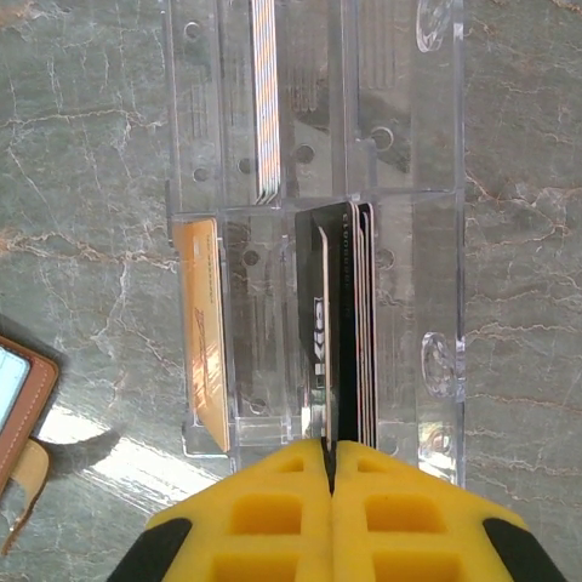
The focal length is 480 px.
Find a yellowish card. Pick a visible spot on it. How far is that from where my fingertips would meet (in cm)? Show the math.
Where the fingertips would meet: at (336, 465), depth ≈ 9.3 cm
Yellowish card: at (197, 243), depth ≈ 18.9 cm
Forward = object depth - fingertip depth = 18.9 - 9.3 = 9.6 cm
Right of the fingertips ≈ -5.5 cm
Down from the fingertips ≈ -5.3 cm
Distance = √(forward² + right² + down²) = √(9.6² + (-5.5)² + (-5.3)²) = 12.3 cm
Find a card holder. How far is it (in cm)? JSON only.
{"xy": [40, 381], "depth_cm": 21.6}
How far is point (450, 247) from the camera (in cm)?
21.5
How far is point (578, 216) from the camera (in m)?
0.214
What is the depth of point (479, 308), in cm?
21.9
